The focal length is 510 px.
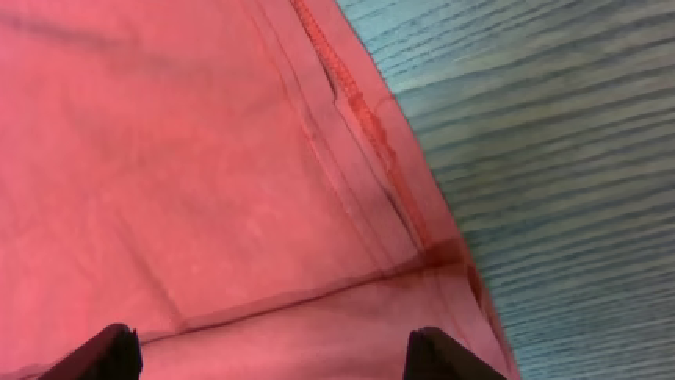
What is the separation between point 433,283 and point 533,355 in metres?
0.052

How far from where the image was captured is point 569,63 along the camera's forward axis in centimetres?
21.1

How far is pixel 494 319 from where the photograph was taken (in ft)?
0.775

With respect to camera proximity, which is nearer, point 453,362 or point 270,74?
point 453,362

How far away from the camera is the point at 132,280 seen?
25.9 centimetres

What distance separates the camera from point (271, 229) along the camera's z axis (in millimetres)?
243

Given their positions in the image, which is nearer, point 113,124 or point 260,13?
point 260,13

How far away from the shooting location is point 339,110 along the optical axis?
0.227 meters

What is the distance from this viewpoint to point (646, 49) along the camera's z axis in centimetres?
20.7

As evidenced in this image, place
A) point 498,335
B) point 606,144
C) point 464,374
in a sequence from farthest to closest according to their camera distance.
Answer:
point 498,335
point 606,144
point 464,374

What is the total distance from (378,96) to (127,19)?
0.411 feet

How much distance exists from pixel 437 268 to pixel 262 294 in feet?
0.276

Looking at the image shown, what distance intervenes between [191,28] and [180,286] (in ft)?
0.423

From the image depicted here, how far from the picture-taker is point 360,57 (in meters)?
0.221

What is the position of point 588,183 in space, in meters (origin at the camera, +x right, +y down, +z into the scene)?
(0.100, -0.003, 0.220)

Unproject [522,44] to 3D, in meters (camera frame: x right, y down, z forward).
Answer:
(0.073, -0.059, 0.212)

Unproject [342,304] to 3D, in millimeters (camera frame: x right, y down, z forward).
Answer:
(1, 54, 245)

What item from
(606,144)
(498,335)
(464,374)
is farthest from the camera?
(498,335)

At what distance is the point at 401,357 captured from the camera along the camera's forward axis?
246 millimetres

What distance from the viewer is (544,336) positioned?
235 millimetres

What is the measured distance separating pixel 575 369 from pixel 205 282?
17.1cm

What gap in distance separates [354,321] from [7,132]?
20.8 centimetres

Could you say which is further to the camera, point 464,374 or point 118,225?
point 118,225
